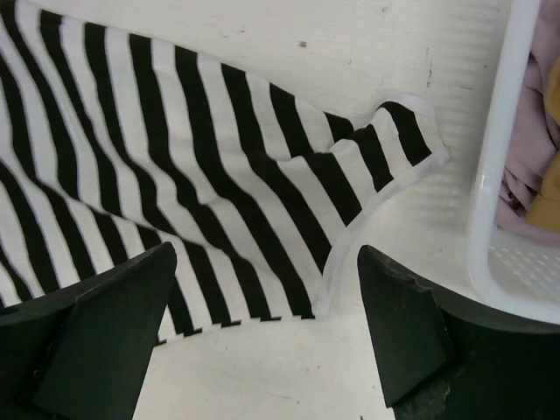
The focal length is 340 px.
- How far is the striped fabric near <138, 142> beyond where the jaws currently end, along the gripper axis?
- Still 7.0 in.
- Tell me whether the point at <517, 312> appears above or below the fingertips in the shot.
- The point at <517, 312> appears below the fingertips in the shot.
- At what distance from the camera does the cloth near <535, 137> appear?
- It's roughly 9.2 in from the lens.
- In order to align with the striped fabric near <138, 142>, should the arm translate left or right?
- For the striped fabric near <138, 142>, it's left.
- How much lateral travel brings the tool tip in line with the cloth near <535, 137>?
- 7.2 in to the right, roughly.
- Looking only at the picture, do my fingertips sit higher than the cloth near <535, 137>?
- No.
